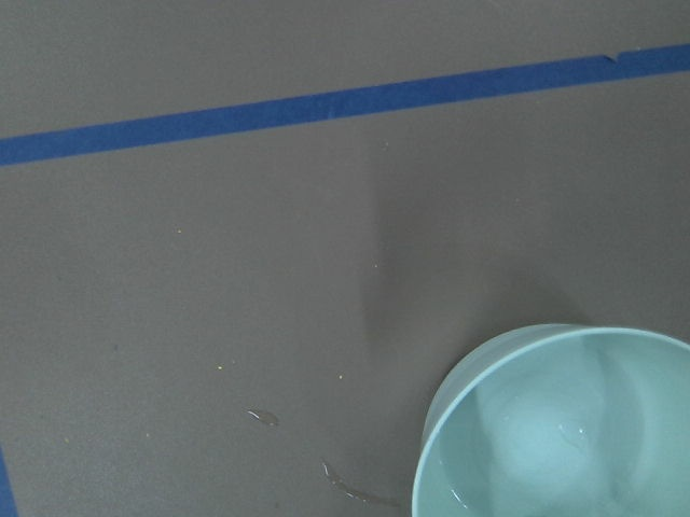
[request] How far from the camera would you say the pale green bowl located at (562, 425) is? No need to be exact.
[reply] ~21 cm
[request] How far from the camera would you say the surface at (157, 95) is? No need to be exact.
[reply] ~19 cm
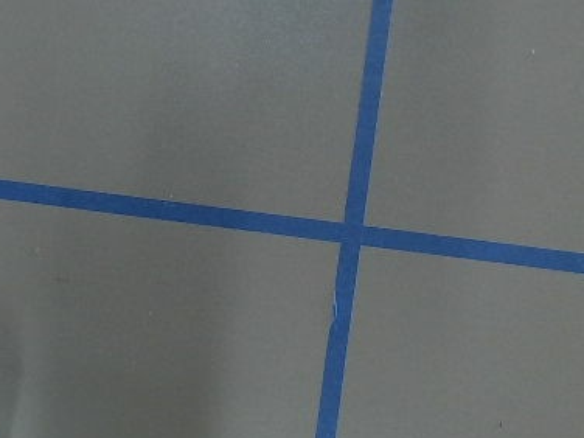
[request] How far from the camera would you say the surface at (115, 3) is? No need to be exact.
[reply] ~37 cm
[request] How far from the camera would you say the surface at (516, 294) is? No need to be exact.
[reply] ~37 cm
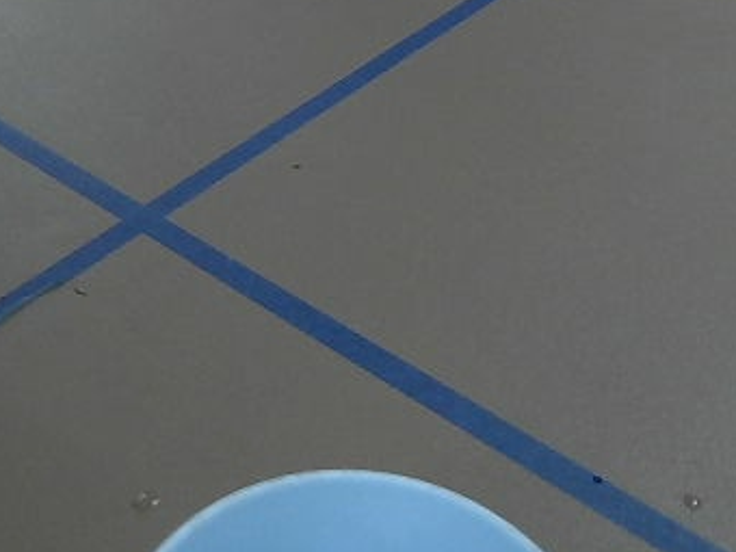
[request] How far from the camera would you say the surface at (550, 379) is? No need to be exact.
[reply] ~29 cm
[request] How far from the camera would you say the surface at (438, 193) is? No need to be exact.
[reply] ~36 cm
